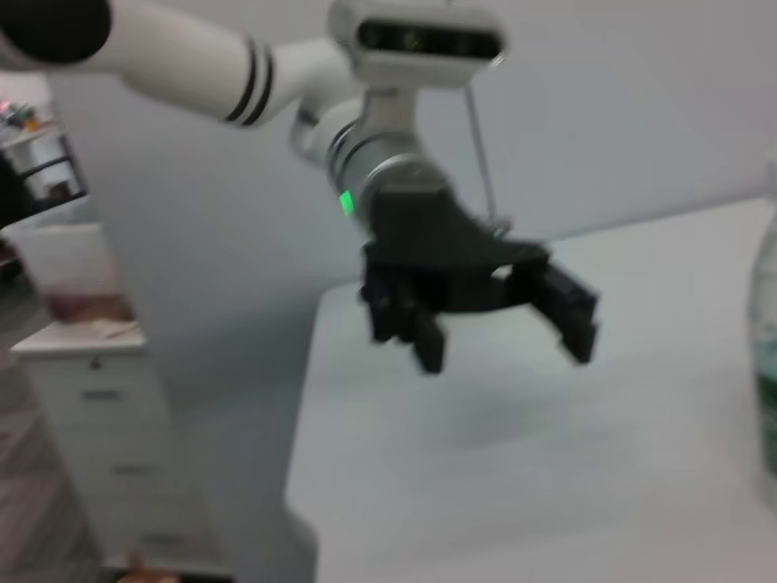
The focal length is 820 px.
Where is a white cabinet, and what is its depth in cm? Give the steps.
Pixel: (110, 434)
Edge pixels: (71, 324), (175, 570)
Apparent size = √((175 − 71)² + (570 − 324)²) = 267 px
True size ≈ 55.0 cm
Depth = focal length × true size / apparent size = 820 × 55.0 / 267 = 168.9 cm
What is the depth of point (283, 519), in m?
0.985
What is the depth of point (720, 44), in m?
0.846
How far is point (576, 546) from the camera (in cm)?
41.1
